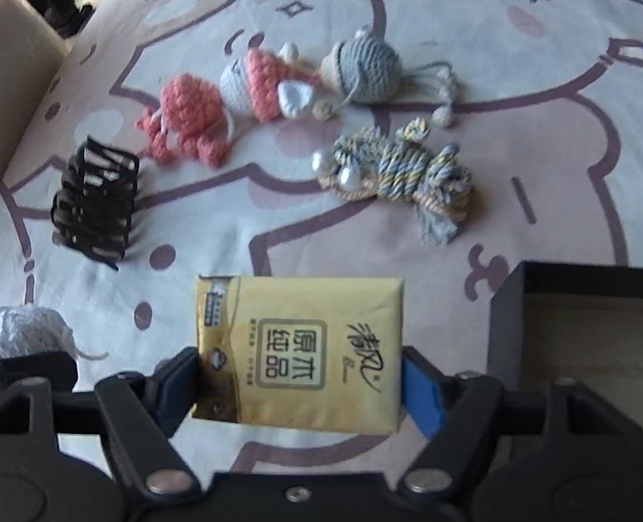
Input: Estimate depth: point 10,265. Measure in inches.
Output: Roughly 13 inches from the viewpoint.
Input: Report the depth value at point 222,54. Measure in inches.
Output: Looks like 14 inches.
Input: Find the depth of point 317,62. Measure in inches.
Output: I'd say 13 inches.
